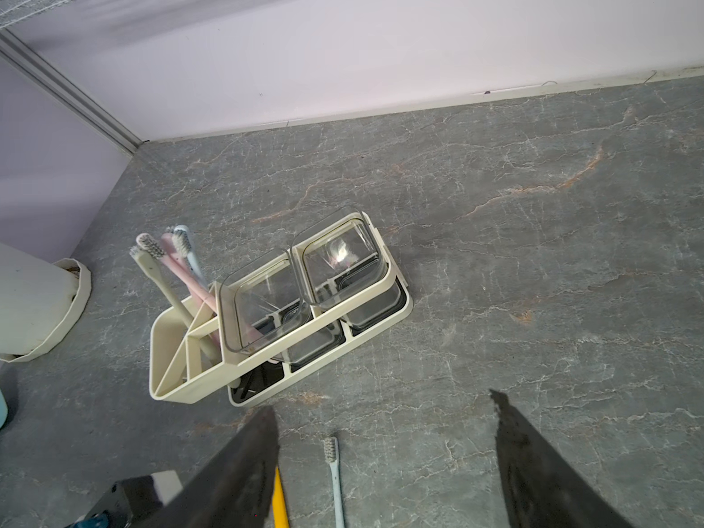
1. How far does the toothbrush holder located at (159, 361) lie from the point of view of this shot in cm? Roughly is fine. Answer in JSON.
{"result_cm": 30}
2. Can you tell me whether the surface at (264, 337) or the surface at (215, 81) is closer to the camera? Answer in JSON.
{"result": "surface at (264, 337)"}
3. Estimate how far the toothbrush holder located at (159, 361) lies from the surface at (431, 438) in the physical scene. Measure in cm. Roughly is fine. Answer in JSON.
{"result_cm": 26}
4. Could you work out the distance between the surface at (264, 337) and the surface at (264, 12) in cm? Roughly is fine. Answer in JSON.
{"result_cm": 42}
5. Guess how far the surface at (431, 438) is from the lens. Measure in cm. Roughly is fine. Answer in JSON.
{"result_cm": 28}
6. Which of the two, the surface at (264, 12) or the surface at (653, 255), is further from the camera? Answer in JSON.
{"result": "surface at (264, 12)"}
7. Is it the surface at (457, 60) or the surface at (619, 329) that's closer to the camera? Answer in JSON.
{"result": "surface at (619, 329)"}
